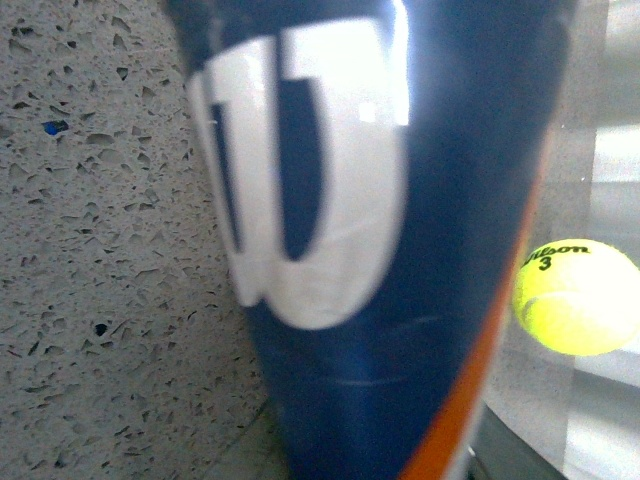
Operator: What's the fingertip-to-target distance if the target is the fuzzy yellow tennis ball @ column 577, row 296? Roughly is fine.
Robot: About 171 mm.
